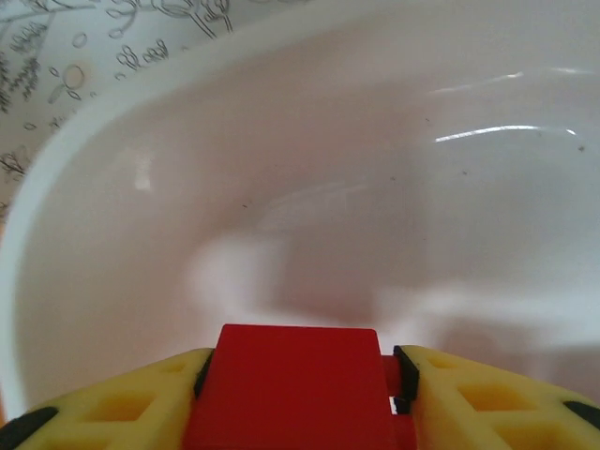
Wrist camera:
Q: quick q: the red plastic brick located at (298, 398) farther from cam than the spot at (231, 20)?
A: No.
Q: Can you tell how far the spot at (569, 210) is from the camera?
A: Depth: 103 millimetres.
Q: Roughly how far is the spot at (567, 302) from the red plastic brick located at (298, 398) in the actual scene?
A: My estimate is 86 millimetres.
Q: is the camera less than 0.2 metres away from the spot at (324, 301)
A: Yes.
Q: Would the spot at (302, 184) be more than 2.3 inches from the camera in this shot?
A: Yes.
